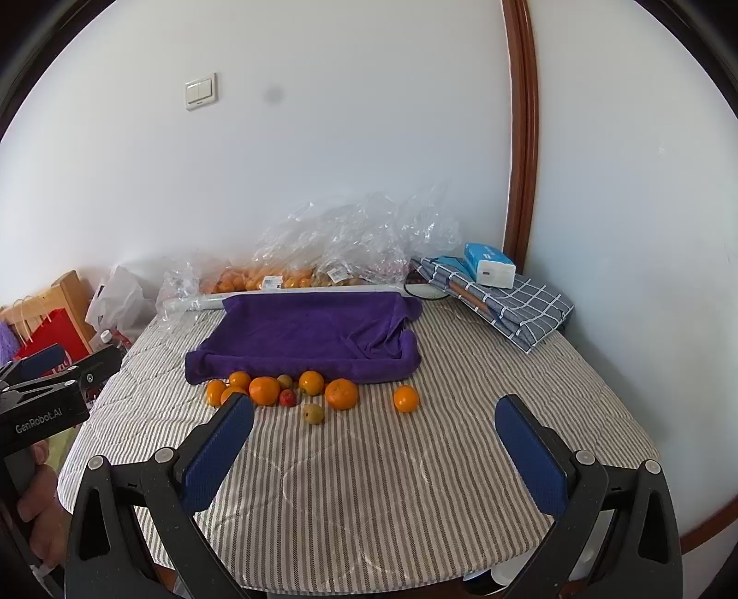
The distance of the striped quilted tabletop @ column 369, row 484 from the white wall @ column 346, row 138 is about 66.7 centimetres.
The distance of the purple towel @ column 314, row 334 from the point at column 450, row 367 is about 23.7 centimetres.
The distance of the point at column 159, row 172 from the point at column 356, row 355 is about 70.0 centimetres.
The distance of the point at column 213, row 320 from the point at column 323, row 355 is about 28.6 centimetres.
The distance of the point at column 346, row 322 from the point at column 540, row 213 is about 56.7 centimetres.
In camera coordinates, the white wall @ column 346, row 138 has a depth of 57.0 centimetres.
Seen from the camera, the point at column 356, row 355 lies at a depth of 43.4 centimetres.
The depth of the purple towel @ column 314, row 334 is 48.9 centimetres.
